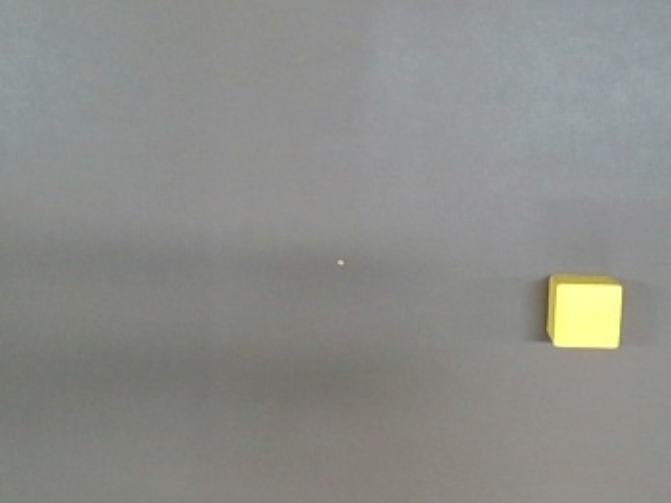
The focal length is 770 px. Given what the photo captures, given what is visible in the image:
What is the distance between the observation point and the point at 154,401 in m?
0.676

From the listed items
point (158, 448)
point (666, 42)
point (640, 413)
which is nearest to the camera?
point (666, 42)

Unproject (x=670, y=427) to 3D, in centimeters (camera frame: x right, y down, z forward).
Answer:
(27.9, 14.7, 60.2)

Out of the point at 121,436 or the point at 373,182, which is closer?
the point at 373,182

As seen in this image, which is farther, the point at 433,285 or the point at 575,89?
the point at 433,285

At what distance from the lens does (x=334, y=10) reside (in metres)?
0.604

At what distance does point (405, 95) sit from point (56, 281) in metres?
0.331

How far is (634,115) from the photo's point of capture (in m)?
0.575

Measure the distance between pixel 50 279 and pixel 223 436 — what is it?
197 mm

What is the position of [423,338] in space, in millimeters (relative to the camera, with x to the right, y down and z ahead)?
(74, 72, 628)

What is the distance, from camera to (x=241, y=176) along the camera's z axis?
63.5cm

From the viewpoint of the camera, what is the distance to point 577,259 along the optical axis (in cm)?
59.7

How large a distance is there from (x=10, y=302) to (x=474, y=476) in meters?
0.421

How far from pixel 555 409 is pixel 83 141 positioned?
0.445 meters

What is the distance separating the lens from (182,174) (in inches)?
25.32

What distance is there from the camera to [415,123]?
0.605 meters

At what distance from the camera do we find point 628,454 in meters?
0.611

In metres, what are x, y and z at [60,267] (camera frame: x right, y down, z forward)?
(-0.227, 0.014, 0.672)

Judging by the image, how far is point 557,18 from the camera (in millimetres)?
575

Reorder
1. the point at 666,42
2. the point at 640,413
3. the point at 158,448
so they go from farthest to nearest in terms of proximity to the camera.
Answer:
the point at 158,448
the point at 640,413
the point at 666,42

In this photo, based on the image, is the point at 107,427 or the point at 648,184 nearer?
the point at 648,184

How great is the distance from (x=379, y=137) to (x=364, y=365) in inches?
7.43

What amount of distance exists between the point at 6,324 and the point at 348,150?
0.330 metres
